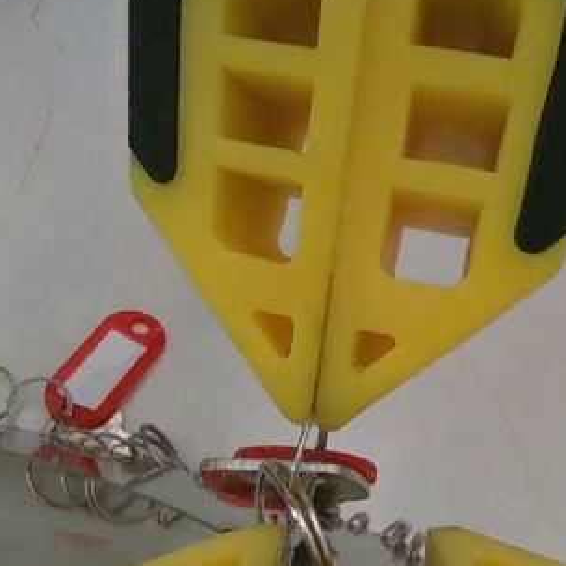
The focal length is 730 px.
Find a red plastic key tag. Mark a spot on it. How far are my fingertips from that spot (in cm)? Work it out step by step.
Where the fingertips would meet: at (357, 559), depth ~ 9.4 cm
Red plastic key tag: at (110, 364), depth ~ 23.6 cm
Ahead = object depth - fingertip depth = 23.6 - 9.4 = 14.2 cm
Right of the fingertips ~ -7.8 cm
Down from the fingertips ~ -1.2 cm
Distance = sqrt(ahead**2 + right**2 + down**2) = sqrt(14.2**2 + (-7.8)**2 + (-1.2)**2) = 16.2 cm
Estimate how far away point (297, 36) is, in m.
0.086
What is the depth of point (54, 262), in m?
0.253
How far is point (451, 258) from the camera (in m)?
0.317
